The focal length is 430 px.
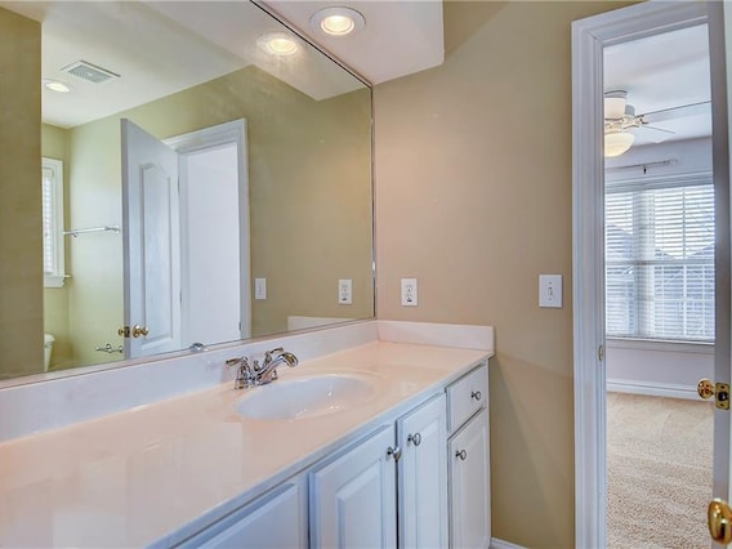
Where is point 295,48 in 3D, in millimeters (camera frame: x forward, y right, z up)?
(1762, -287, 925)

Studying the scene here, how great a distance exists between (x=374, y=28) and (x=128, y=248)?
3.86 feet

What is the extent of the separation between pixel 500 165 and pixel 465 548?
4.68ft

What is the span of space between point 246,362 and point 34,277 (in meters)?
0.58

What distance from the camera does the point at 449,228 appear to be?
6.09ft

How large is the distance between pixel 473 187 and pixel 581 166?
41cm

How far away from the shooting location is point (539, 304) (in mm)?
1653

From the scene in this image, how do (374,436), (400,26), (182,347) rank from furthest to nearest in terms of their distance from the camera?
(400,26) → (182,347) → (374,436)

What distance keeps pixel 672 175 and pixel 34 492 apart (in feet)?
16.2

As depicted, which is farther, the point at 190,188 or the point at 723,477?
the point at 190,188

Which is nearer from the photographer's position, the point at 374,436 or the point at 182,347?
the point at 374,436

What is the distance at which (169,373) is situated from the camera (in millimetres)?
1155

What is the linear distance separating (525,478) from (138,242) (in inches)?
64.2

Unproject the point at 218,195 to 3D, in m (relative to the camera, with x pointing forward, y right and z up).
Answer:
(1.60, -0.55, 0.29)

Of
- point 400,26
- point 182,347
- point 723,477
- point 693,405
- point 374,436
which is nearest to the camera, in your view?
point 723,477

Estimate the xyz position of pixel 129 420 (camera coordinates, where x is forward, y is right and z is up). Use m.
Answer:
(0.99, -0.54, -0.34)

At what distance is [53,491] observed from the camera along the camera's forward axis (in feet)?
2.19

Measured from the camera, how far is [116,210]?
1197 mm

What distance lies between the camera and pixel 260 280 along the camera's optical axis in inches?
68.4

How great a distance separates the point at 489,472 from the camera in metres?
1.73

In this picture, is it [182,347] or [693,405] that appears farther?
[693,405]

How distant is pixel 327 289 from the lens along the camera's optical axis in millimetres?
1979

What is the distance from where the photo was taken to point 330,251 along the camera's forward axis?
2016 mm
